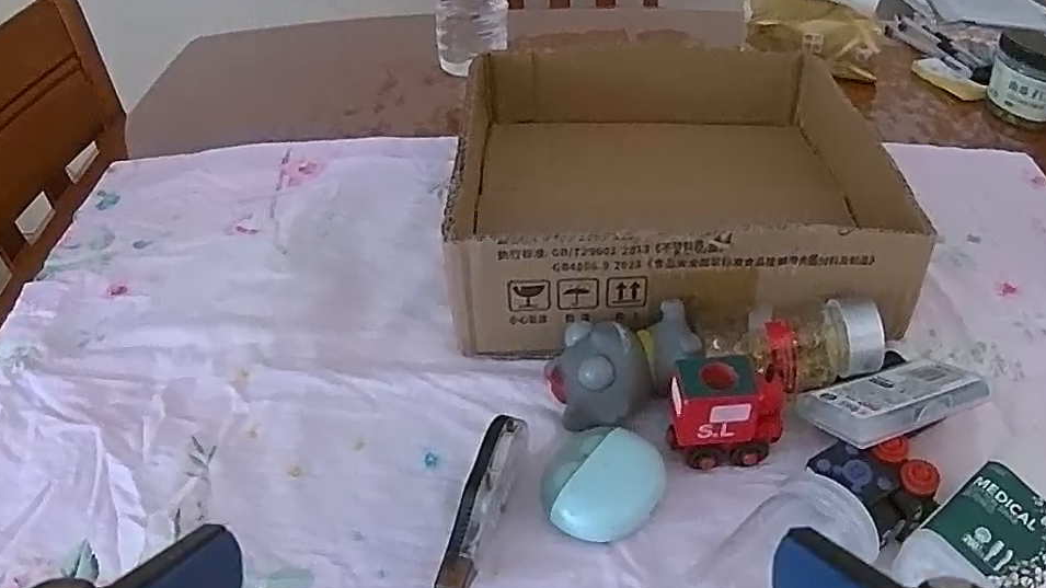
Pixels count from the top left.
Determine whether the light blue case at (604, 498) is wider than 0.02 metres. True or false? True.
Measure how far the grey toy at (598, 372) and the spice jar at (820, 336) are from each other. Report lengths in m. A rough figure will do. 0.11
Report the point-to-point distance between the red toy train at (727, 416) and the empty open cardboard box at (689, 274). Report lengths in m. A rough figure will do. 0.08
How far apart, point to point, are the light blue case at (604, 498) and the correction tape at (481, 520), in m? A rough figure will do. 0.05
For this image, determine the depth of the light blue case at (604, 498). Report lengths in m. A rough figure will do. 0.34
